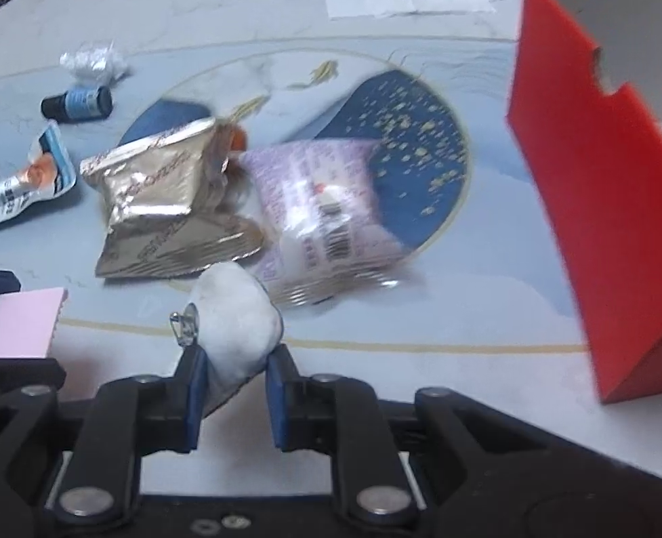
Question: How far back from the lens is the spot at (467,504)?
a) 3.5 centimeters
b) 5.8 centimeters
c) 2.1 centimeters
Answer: b) 5.8 centimeters

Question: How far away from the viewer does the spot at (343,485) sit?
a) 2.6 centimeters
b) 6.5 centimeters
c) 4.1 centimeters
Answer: b) 6.5 centimeters

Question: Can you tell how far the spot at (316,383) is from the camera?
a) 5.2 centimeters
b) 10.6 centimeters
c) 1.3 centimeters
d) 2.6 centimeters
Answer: b) 10.6 centimeters

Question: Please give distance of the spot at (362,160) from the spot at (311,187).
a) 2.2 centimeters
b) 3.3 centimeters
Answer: b) 3.3 centimeters

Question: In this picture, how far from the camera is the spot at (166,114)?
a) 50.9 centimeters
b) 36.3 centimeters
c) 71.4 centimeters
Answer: b) 36.3 centimeters

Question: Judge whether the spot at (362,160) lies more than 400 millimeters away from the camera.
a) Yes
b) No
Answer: b) No

